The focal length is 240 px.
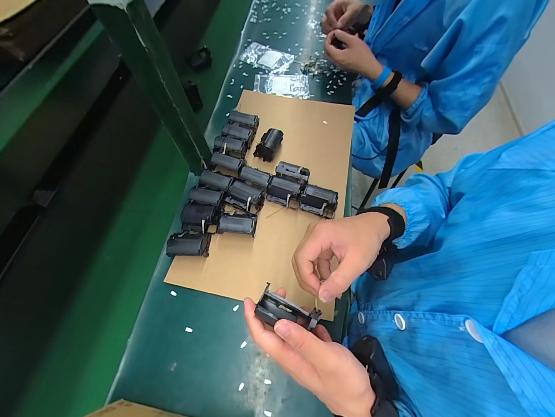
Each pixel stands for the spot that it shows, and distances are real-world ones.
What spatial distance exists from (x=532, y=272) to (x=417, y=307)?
13.0cm

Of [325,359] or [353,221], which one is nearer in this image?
[325,359]

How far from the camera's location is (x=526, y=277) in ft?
0.605

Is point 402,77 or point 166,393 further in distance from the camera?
point 402,77

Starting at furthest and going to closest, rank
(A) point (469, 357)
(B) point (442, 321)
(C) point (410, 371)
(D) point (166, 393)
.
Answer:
1. (D) point (166, 393)
2. (C) point (410, 371)
3. (B) point (442, 321)
4. (A) point (469, 357)

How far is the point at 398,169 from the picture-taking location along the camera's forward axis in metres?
0.786

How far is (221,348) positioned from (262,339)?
0.164 m

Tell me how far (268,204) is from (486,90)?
51.1cm

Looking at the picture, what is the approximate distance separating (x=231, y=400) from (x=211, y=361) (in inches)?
2.40

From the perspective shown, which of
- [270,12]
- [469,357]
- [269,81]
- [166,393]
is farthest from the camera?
[270,12]

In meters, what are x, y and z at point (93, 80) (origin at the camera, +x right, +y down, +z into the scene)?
(-0.667, -0.464, 0.862)

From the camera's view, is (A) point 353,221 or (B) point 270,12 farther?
(B) point 270,12

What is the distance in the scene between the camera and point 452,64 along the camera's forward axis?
1.608ft

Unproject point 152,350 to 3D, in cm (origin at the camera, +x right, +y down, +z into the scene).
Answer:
(-20.2, 22.9, 38.3)

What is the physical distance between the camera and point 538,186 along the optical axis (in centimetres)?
22.2

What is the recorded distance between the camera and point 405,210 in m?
0.343

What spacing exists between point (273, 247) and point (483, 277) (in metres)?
0.313

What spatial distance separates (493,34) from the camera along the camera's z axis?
41.7 cm

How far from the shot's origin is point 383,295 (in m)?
0.372

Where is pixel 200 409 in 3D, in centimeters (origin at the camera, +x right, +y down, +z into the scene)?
(-11.4, 29.7, 35.0)

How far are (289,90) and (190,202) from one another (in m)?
0.425

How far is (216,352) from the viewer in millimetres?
380

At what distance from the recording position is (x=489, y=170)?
27.0cm
